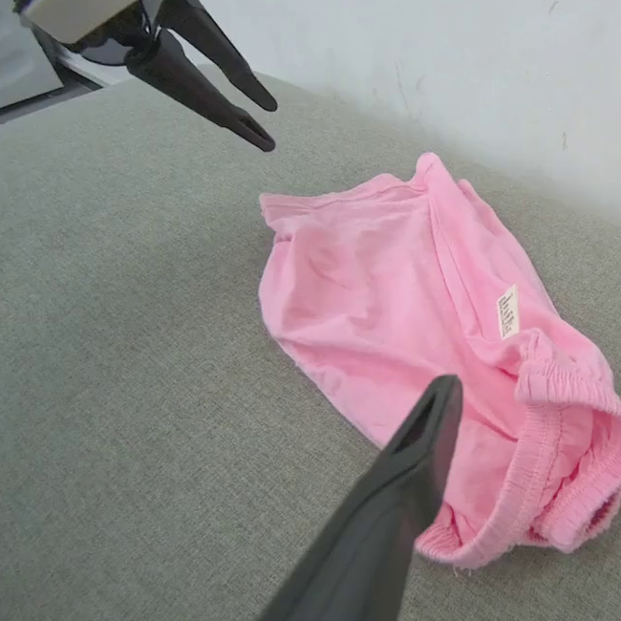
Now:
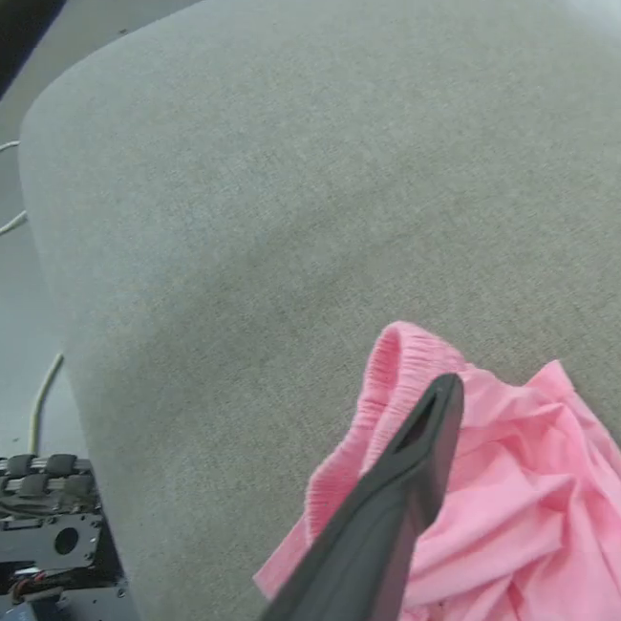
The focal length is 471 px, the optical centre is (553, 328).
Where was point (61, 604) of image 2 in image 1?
out of view
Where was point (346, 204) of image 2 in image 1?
[150, 254]
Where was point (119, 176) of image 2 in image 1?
out of view
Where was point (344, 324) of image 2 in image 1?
[156, 347]
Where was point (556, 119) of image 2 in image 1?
[351, 169]
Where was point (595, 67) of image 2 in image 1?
[382, 132]
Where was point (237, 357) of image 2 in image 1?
[39, 404]
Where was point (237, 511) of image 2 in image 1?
[50, 543]
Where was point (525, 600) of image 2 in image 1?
hidden
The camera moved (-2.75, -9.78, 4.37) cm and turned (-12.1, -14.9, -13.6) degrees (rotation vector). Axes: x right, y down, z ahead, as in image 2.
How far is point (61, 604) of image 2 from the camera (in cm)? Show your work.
Match in image 1: out of view, so can't triangulate
Depth by eye ≈ 41.5 cm
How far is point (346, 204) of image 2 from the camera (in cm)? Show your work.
Match in image 1: (150, 254)
Lens distortion: too large to triangulate
Depth by eye ≈ 32.0 cm
